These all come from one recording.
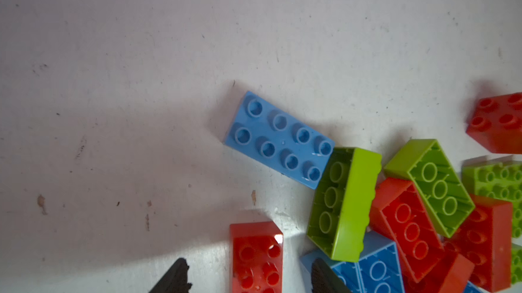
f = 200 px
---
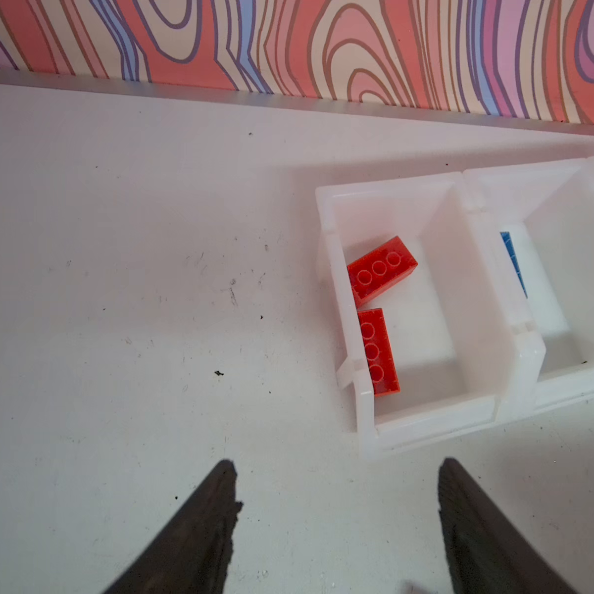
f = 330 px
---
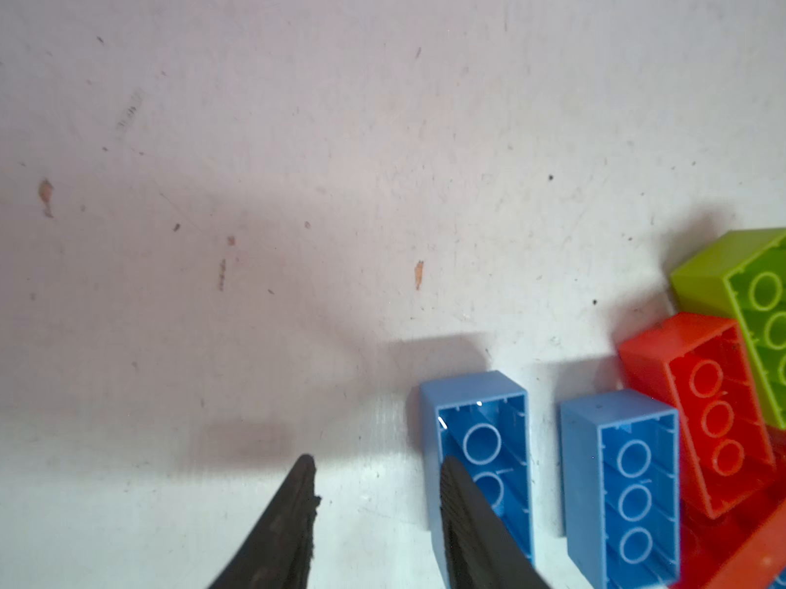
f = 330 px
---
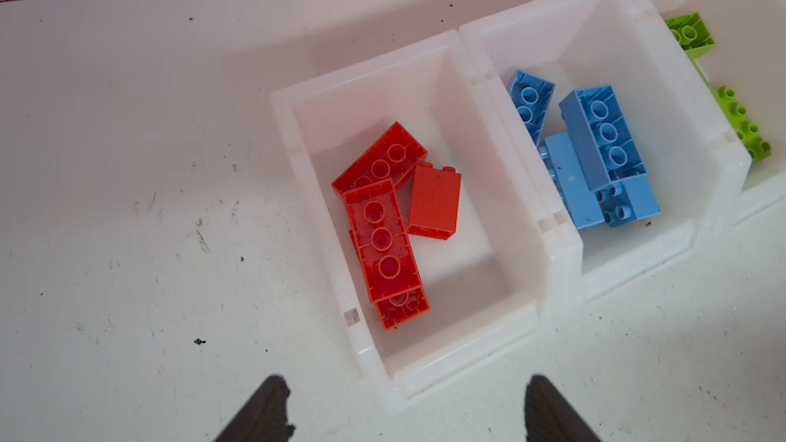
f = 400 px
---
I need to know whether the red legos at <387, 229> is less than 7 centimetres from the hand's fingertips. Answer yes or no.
No
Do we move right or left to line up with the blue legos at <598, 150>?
Right
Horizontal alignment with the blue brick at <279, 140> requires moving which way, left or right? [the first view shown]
Right
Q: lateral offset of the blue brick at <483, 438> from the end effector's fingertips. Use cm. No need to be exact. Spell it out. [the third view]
Right four centimetres
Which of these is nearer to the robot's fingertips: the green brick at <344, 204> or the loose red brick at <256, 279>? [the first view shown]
The loose red brick
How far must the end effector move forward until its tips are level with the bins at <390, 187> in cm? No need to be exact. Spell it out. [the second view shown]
Twenty centimetres
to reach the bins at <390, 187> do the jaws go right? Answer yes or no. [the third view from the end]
Yes
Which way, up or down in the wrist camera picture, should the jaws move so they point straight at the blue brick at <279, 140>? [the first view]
Up
